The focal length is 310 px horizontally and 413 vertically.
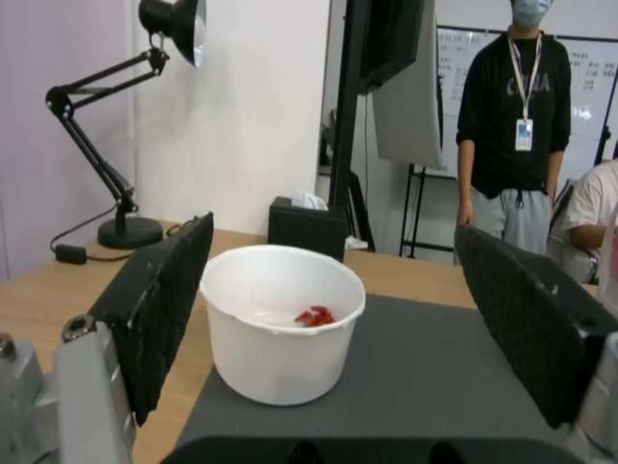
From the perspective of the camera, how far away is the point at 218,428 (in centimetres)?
36.0

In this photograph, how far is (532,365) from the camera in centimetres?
8.9

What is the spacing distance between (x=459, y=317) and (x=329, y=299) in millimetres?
287

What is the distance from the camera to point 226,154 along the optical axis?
0.910 metres

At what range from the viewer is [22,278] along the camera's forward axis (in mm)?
583

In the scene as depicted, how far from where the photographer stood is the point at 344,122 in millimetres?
1001

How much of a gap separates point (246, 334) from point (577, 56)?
335.6cm

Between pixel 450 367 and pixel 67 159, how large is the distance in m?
1.076

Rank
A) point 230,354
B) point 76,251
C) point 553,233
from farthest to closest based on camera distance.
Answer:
point 553,233
point 76,251
point 230,354

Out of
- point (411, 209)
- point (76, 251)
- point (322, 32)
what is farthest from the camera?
point (411, 209)

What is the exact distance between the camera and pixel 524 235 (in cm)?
163.7

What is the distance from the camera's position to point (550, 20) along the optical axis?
8.310 feet

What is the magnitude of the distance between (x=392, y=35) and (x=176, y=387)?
2.562ft

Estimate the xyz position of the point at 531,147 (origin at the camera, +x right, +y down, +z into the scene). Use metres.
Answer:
(1.152, -0.321, 1.603)

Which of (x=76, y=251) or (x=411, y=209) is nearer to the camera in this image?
(x=76, y=251)

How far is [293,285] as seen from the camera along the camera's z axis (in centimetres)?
54.9

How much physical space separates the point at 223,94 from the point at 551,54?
166.7 cm

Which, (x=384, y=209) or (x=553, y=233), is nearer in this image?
(x=553, y=233)

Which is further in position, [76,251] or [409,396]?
[76,251]

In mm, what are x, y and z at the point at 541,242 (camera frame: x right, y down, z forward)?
(1240, 51, 1652)

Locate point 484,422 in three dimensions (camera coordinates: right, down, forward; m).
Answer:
(0.224, 0.184, 0.394)

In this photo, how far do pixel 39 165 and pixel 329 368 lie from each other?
102.2cm

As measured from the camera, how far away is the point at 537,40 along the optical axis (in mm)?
1557
